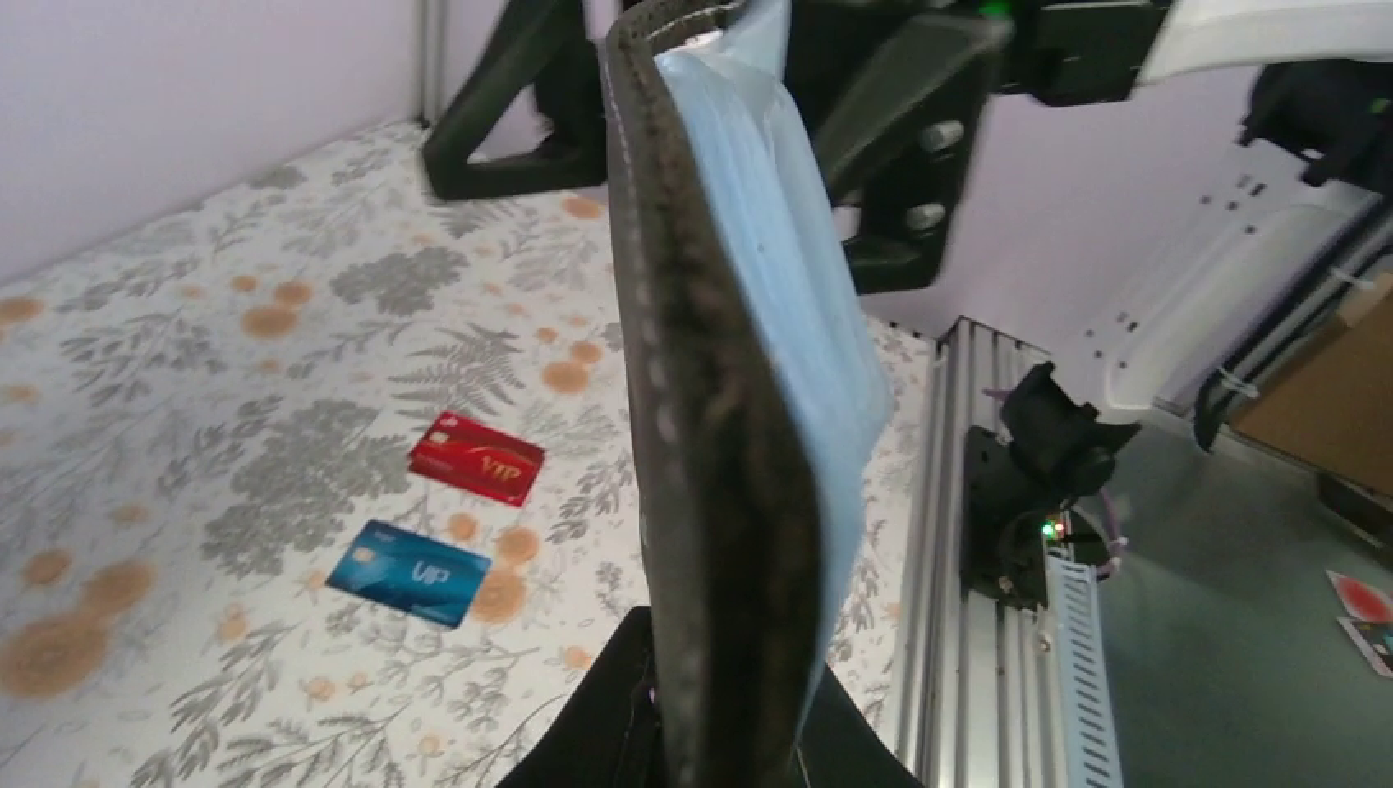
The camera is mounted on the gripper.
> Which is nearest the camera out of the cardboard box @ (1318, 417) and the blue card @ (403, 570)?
The blue card.
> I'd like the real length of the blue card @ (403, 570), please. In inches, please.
3.3 in.
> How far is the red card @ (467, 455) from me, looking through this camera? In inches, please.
20.6 in.
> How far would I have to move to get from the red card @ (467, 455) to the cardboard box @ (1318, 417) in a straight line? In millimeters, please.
910 mm.
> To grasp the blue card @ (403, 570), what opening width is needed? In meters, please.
0.048 m.
